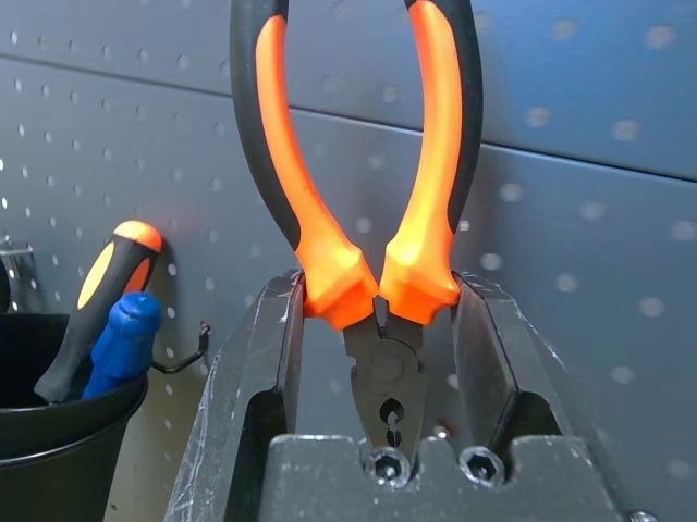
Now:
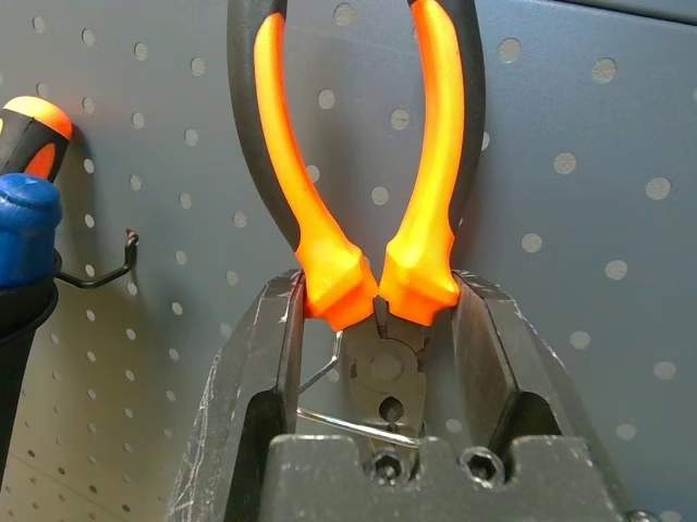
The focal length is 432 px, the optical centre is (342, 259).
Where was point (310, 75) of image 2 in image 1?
[350, 203]
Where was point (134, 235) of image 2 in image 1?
[207, 325]
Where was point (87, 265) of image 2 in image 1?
[168, 348]
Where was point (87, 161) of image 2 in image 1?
[171, 265]
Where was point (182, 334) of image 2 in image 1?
hidden
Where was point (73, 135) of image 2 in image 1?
[162, 246]
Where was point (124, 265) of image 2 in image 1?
[198, 351]
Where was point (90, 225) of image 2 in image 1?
[171, 316]
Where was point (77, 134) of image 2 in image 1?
[165, 245]
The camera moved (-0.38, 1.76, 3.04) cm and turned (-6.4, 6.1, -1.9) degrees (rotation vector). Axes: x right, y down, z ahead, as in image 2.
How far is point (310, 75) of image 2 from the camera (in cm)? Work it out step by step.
Same point in image 1: (350, 203)
Lens distortion: small
Corrected for the turn = (350, 203) rotated by (6.4, -6.1, 1.9) degrees = (306, 152)
Shift in y = 152 - 75 = 77 px
Pixels from centre = 152 - 259 = -107 px
Depth = (focal length * move down - pixels from centre * move ahead) / shift = (432 * 1.76 - (-107) * 3.04) / 77 = (760.32 - (-325.28)) / 77 = 1085.6 / 77 = 14.1 cm
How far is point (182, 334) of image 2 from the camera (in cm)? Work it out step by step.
Same point in image 1: hidden, so can't triangulate
Depth by eye ~ 19.0 cm
